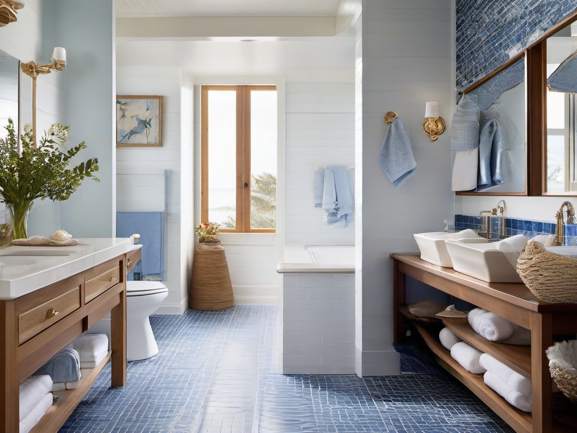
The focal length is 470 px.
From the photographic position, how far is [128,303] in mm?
3051

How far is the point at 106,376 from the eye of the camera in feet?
9.45

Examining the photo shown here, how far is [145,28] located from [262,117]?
5.84 ft

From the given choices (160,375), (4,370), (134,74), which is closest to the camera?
(4,370)

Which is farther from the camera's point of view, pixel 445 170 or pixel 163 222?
pixel 163 222

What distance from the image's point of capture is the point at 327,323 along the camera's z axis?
3.02 metres

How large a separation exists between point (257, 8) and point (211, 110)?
1.84 metres

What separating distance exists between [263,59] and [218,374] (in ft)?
9.08

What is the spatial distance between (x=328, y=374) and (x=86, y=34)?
8.75ft

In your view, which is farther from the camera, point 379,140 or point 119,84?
point 119,84

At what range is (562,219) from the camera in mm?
1878

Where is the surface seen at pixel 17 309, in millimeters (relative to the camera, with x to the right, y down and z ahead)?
(-814, 278, 1402)

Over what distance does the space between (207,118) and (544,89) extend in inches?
141

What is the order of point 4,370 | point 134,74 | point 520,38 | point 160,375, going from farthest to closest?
point 134,74, point 160,375, point 520,38, point 4,370

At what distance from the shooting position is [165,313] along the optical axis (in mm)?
4504

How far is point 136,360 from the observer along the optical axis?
317cm

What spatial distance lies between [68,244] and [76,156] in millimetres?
935

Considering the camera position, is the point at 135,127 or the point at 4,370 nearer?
the point at 4,370

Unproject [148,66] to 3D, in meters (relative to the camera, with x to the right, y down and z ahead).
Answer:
(-1.33, -1.42, 4.43)

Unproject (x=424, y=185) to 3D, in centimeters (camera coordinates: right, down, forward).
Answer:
(86, -20, 296)

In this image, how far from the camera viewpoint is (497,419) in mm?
2312

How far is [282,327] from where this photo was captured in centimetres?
300

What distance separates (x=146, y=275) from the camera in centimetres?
447
